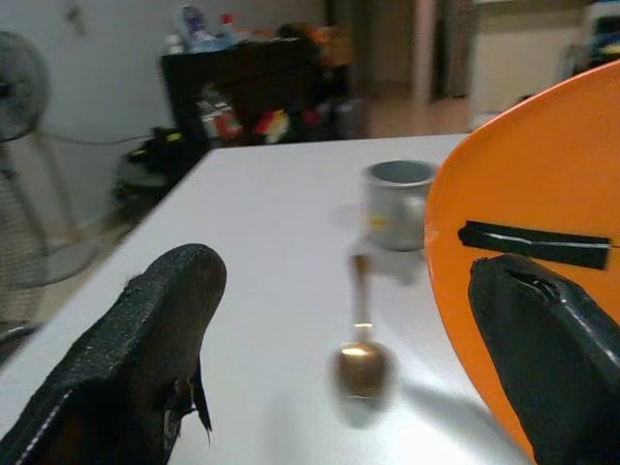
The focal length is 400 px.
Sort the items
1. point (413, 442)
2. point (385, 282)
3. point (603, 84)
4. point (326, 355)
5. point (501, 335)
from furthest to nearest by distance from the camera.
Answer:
point (385, 282) > point (326, 355) > point (413, 442) > point (603, 84) > point (501, 335)

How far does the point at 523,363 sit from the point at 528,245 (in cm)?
15.7

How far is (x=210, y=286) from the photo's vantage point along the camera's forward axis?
0.10 metres

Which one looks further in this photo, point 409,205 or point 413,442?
point 409,205

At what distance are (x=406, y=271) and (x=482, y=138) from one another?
201 mm

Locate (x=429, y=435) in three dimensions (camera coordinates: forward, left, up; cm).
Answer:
(25.0, -7.6, -12.7)

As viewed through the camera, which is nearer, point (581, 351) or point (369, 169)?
point (581, 351)

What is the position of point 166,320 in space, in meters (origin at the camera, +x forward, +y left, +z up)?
(0.069, 0.025, -0.015)

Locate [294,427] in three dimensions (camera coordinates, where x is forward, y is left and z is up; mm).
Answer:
(263, 10, -128)

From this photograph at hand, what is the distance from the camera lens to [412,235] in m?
0.42

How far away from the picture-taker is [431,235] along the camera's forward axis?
0.878ft

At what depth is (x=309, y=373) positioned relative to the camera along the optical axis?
30.0cm

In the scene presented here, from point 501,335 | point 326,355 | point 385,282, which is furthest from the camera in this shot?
point 385,282

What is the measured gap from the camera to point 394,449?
24.4 centimetres

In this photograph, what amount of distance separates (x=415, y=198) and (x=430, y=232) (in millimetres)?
140

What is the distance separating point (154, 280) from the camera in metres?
0.08

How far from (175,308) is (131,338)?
0.01 metres

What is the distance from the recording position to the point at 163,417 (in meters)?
0.07

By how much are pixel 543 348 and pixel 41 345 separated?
1.329 feet

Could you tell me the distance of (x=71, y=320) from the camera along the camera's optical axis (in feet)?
1.25

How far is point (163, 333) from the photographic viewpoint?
2.68 inches
